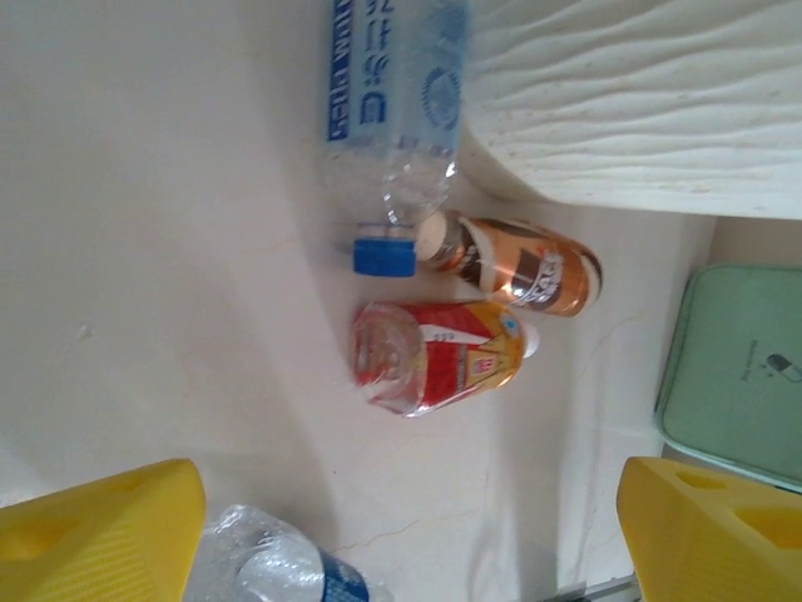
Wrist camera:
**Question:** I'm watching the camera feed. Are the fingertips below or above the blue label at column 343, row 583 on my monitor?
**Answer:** Above.

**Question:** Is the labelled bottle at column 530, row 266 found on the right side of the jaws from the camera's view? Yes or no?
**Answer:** Yes.

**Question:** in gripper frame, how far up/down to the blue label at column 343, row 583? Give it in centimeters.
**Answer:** Down 15.2 cm.

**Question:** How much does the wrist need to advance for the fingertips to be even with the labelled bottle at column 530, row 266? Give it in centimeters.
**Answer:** Approx. 21.7 cm.

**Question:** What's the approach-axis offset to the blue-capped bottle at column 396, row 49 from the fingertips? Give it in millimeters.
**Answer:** Approx. 170 mm.

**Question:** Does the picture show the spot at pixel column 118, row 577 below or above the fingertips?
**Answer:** Below.

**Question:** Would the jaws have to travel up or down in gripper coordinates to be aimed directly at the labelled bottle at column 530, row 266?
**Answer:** Down.

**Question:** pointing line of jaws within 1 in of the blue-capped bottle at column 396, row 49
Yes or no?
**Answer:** No.

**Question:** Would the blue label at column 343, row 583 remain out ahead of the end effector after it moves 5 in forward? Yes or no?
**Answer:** No.

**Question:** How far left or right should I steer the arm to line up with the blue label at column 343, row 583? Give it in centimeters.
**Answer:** Left 3.0 cm.

